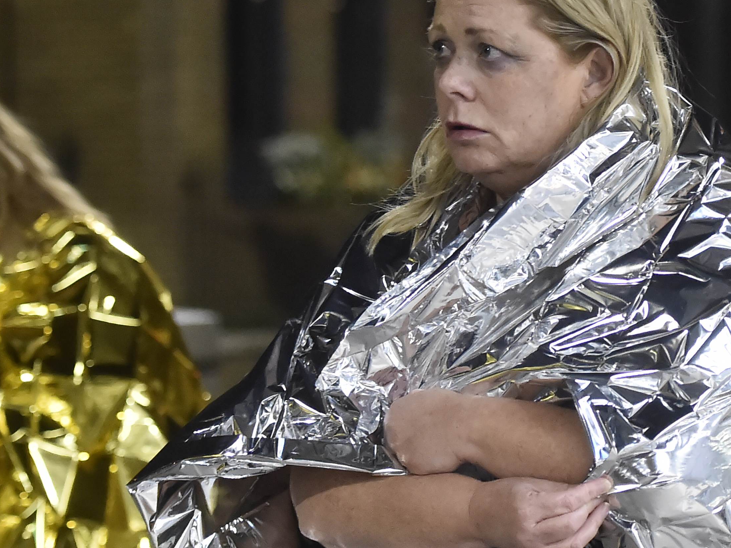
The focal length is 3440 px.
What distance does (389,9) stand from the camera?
29.7 m

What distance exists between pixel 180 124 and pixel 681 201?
70.1ft

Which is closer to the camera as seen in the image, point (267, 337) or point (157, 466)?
point (157, 466)

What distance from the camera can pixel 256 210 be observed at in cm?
2695

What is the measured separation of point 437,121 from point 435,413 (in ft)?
2.28

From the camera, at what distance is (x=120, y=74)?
24.9 metres

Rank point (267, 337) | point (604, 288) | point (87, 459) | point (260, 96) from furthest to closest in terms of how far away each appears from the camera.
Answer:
point (260, 96)
point (267, 337)
point (87, 459)
point (604, 288)

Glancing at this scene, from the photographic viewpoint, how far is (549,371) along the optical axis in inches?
161

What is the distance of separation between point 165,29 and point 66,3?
0.79 metres

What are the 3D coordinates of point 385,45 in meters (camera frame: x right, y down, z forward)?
(0.17, -1.97, 29.59)

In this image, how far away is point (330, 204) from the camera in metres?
27.2

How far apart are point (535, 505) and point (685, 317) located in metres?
0.29

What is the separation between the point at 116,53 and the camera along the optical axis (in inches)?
975

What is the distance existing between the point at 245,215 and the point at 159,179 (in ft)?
5.33

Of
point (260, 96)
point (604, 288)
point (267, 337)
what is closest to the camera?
point (604, 288)

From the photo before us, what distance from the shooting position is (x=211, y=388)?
8.79 meters

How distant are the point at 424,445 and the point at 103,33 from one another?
20723mm

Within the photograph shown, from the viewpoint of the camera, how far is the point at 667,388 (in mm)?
4030

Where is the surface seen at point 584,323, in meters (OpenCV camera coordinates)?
(0.26, 0.06, 4.12)

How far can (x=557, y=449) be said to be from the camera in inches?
162

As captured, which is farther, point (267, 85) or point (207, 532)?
point (267, 85)

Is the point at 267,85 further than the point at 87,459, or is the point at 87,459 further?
the point at 267,85

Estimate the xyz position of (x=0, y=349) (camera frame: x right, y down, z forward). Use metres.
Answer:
(-0.70, 0.14, 6.60)
